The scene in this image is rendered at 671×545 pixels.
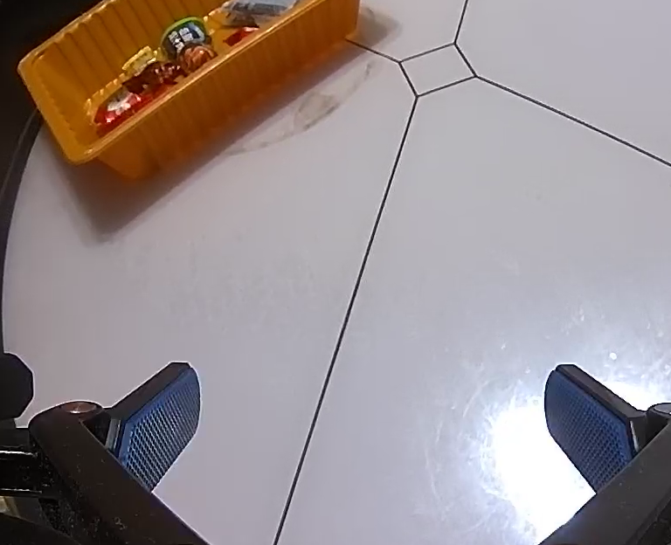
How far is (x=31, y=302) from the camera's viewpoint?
443 millimetres

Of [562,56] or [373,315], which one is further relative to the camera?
[562,56]

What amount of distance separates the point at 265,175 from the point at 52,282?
0.176 meters

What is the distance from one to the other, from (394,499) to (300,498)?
47mm

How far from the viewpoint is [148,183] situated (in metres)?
0.477

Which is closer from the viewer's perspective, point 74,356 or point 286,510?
point 286,510

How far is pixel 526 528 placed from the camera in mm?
272

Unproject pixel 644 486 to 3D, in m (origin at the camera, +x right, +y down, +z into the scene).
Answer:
(0.037, 0.027, 0.070)

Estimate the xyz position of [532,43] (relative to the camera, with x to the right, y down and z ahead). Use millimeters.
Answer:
(145, -169, 448)

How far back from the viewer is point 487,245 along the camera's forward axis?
36.2 centimetres

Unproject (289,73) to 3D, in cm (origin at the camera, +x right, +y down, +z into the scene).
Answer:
(-3.7, -15.4, 49.3)

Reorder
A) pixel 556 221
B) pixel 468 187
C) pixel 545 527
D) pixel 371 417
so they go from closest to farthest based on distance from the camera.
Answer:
pixel 545 527
pixel 371 417
pixel 556 221
pixel 468 187

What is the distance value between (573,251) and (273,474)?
20.0cm

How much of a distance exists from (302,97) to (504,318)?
24.3 cm

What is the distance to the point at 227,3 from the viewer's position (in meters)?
0.552

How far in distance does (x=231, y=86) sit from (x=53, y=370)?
0.235m

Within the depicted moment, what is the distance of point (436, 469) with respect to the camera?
30.1cm

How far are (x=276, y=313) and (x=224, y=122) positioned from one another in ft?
0.599

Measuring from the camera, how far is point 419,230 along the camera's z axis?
0.382 meters

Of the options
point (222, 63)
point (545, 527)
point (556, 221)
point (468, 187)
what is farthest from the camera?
point (222, 63)

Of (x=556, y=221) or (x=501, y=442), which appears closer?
(x=501, y=442)

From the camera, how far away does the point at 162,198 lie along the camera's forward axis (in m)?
0.462

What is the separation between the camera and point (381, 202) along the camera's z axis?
1.321 feet
